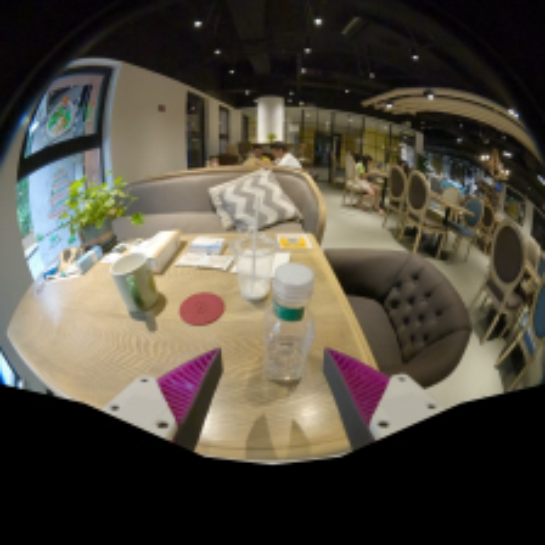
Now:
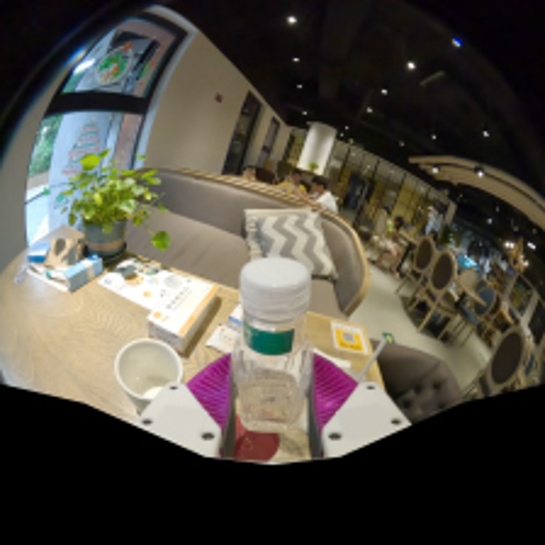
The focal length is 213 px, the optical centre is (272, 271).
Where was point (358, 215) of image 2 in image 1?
[330, 168]
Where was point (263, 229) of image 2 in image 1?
[226, 198]
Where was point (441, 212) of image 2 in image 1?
[410, 144]
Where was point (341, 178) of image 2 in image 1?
[304, 140]
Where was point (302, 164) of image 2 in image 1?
[261, 138]
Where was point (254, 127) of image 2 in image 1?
[205, 121]
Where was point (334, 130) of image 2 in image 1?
[280, 98]
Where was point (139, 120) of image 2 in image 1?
[98, 152]
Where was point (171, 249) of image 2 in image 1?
hidden
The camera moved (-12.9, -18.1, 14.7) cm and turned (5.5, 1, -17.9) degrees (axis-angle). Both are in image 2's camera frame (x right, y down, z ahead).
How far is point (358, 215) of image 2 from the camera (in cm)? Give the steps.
In image 1: (330, 168)
Lens distortion: too large to triangulate
Depth by eye ≈ 572.2 cm
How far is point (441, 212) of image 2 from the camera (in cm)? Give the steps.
In image 1: (410, 144)
Lens distortion: too large to triangulate
Depth by eye ≈ 485.1 cm
